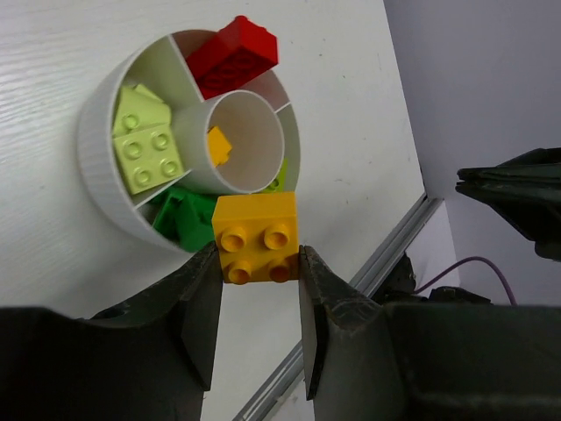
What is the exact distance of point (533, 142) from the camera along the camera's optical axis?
1.807 feet

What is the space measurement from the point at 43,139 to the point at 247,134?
0.142 meters

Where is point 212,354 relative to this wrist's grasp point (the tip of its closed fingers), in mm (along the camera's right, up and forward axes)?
(-16, -33, -29)

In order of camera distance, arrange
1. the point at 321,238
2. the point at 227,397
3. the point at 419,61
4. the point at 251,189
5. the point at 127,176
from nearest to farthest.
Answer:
the point at 127,176, the point at 251,189, the point at 227,397, the point at 321,238, the point at 419,61

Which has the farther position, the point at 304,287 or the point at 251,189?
the point at 251,189

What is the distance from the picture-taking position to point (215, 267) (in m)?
0.123

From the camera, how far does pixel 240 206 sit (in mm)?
137

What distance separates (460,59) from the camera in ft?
1.813

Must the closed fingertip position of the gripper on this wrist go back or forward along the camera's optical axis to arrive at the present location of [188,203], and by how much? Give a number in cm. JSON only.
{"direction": "forward", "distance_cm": 6.2}

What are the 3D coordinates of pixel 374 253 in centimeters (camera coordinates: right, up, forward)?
(16.0, -6.2, 54.4)

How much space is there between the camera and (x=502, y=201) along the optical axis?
155 millimetres

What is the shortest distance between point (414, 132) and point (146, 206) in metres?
0.585

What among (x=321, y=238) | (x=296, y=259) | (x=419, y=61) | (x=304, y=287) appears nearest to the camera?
(x=304, y=287)

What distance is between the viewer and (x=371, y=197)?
0.527 meters

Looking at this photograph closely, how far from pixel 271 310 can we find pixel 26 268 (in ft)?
0.795

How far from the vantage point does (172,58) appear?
0.205 m

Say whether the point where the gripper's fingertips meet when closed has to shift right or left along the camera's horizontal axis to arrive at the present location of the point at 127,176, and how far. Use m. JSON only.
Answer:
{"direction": "left", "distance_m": 0.074}

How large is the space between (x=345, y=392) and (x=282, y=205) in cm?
8.3

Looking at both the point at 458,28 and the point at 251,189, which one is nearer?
the point at 251,189

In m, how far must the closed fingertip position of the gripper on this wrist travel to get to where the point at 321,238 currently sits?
0.308

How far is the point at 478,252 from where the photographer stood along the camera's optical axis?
724 mm

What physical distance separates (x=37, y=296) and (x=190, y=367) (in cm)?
20.9

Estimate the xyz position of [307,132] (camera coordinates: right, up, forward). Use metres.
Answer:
(0.041, 0.099, 0.422)

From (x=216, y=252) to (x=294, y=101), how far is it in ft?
1.023

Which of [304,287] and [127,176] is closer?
[304,287]

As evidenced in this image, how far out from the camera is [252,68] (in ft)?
0.730

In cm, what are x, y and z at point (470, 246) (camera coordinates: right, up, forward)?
(41.9, -7.1, 72.9)
